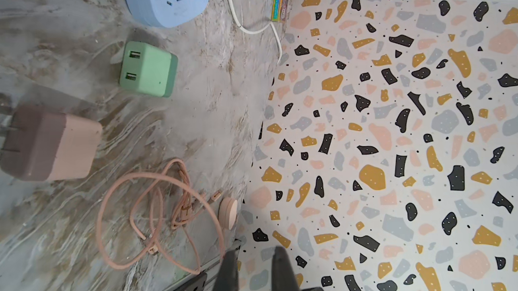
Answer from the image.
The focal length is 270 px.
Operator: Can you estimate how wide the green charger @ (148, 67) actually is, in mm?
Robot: 47 millimetres
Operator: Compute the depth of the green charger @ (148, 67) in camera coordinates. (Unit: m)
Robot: 0.232 metres
